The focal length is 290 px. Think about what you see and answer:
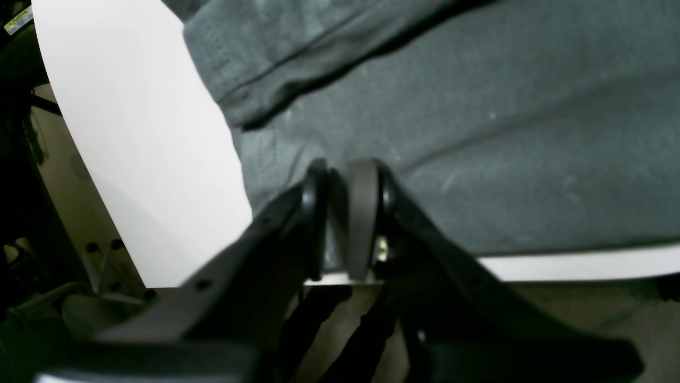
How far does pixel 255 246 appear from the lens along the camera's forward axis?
0.246ft

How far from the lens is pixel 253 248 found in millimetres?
74

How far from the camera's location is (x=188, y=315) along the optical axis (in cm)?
5.4
